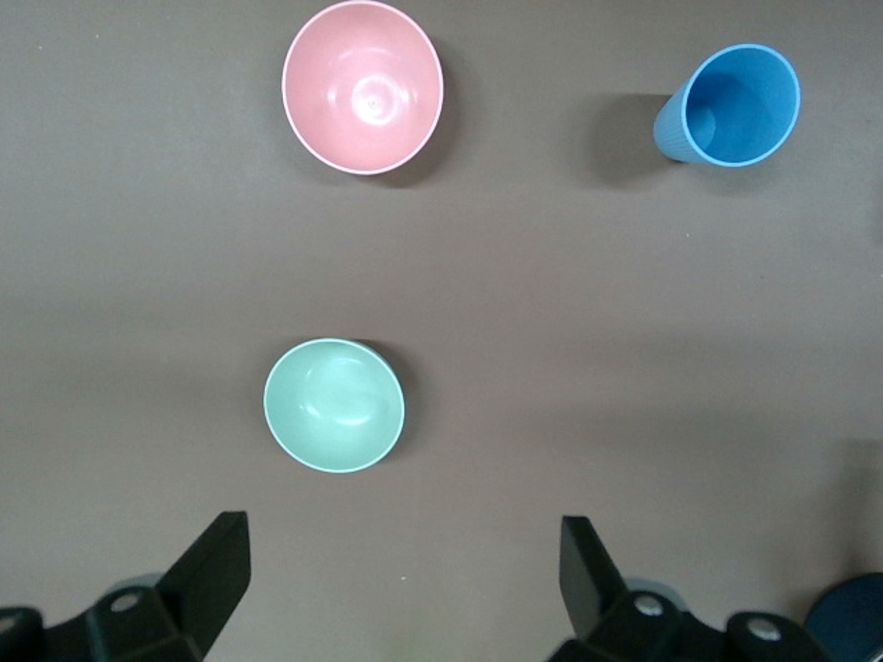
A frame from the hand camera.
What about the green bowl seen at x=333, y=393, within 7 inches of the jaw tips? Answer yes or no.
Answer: no
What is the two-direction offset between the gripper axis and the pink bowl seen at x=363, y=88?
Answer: The lateral and vertical move bringing the gripper in line with the pink bowl seen at x=363, y=88 is 2.3 inches left and 9.5 inches up.
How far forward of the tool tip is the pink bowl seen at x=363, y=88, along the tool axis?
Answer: The along-axis distance from the fingertips to the pink bowl seen at x=363, y=88 works out to 13.7 inches.
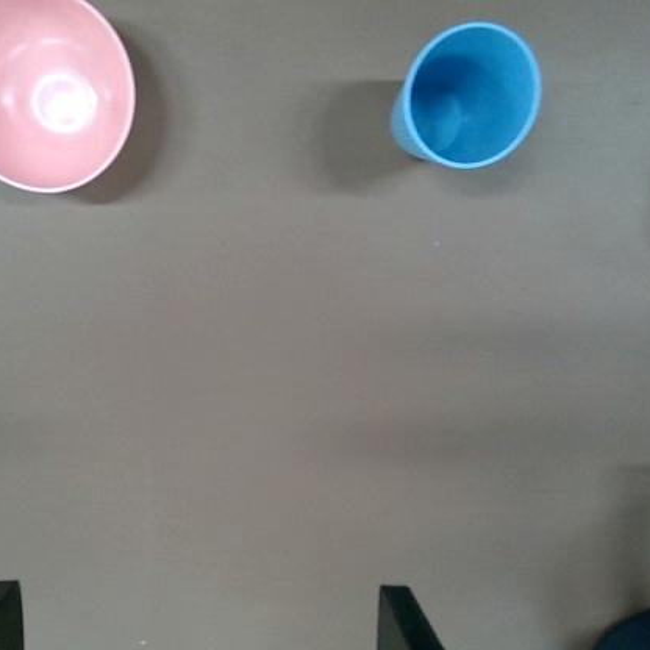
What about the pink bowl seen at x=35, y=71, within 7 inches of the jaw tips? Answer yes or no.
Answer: no
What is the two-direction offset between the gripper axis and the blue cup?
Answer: The lateral and vertical move bringing the gripper in line with the blue cup is 7.1 inches right and 9.2 inches up.
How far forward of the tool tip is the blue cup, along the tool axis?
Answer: The along-axis distance from the fingertips to the blue cup works out to 12.1 inches.
